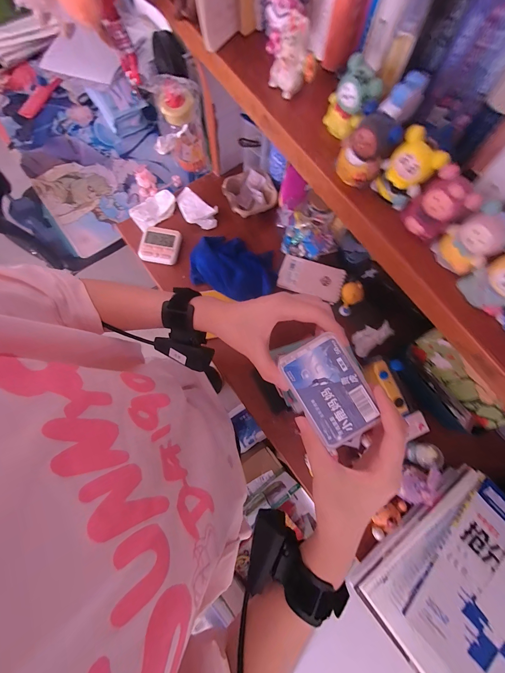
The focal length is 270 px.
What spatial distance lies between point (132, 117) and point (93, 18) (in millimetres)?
555

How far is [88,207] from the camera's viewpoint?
0.714 m

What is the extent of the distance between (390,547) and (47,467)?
0.551m

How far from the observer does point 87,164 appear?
29.62 inches

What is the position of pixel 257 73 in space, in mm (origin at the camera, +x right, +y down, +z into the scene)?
(5, -275, 284)

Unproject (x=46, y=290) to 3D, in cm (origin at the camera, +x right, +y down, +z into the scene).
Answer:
(-21.8, -4.8, 28.7)

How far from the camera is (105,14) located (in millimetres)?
296

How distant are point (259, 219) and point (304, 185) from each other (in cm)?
15.1

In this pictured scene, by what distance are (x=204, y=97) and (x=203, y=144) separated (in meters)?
0.104

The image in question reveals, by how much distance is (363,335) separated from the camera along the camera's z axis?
1.917 feet

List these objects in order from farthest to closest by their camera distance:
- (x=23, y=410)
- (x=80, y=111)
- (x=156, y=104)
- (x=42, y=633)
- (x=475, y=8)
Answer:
(x=80, y=111) → (x=156, y=104) → (x=475, y=8) → (x=23, y=410) → (x=42, y=633)

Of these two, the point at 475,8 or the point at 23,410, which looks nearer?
the point at 23,410

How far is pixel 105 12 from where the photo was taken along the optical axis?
293 mm

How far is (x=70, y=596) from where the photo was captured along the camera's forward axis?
0.144 metres

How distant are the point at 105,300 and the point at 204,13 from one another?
300 millimetres

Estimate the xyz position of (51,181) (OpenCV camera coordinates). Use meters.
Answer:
(-0.535, -0.415, 0.725)

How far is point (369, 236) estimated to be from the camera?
0.253 metres

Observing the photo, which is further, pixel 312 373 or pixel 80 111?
pixel 80 111

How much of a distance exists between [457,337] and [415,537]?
41.1 cm

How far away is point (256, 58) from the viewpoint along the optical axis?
284 mm

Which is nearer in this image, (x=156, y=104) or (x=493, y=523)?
(x=493, y=523)

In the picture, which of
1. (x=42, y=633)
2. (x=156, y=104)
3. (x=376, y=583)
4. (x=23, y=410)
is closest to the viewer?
(x=42, y=633)

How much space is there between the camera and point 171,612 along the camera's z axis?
18.0 cm
